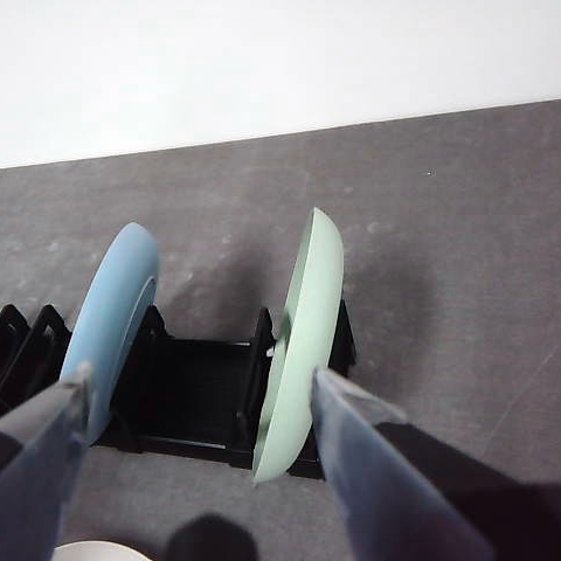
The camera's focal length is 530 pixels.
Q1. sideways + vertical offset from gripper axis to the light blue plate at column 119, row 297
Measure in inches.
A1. left 2.3 inches, down 2.9 inches

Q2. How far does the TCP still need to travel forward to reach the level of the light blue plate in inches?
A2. 8.8 inches

